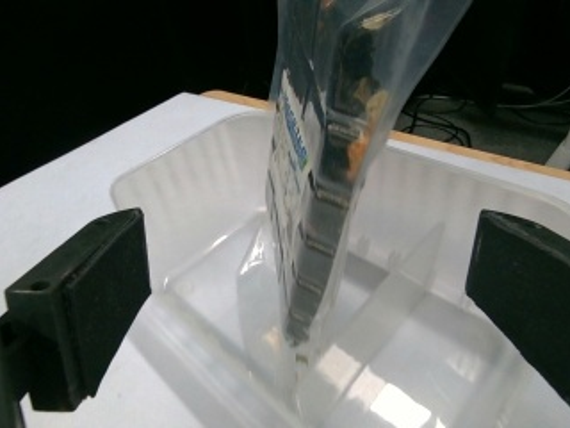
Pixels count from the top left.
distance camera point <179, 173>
10.9 in

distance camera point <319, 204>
5.5 in

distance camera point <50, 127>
44.4 in

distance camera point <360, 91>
4.6 in

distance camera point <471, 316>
9.5 in

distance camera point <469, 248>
8.8 in

